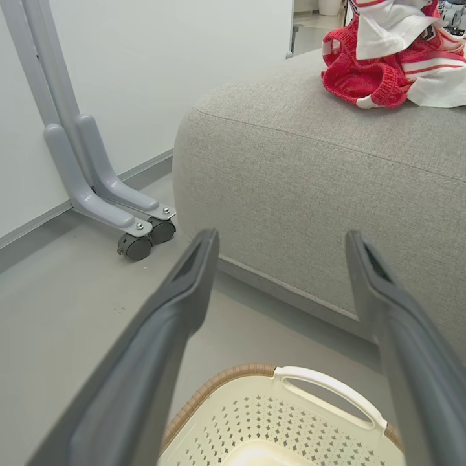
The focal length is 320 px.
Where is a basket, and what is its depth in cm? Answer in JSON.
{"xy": [250, 421], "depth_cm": 36.5}
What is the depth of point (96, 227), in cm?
70.9
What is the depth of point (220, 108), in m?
0.423
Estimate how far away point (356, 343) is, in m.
0.521
